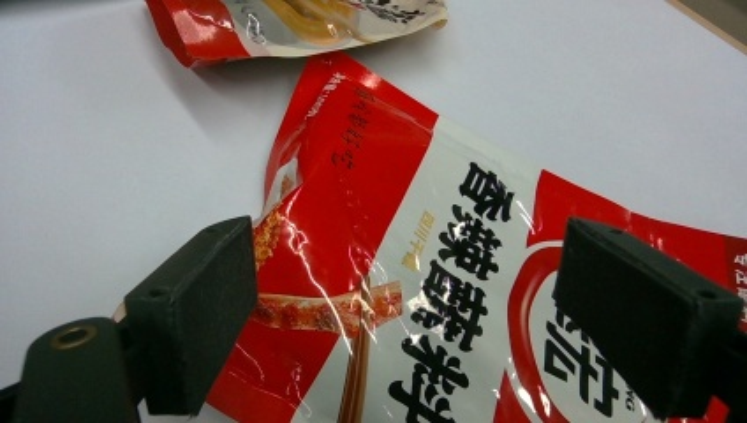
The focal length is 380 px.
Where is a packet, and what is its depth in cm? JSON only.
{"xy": [214, 30], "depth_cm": 15.2}
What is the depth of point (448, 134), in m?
0.18
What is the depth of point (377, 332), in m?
0.12
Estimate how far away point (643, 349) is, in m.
0.07
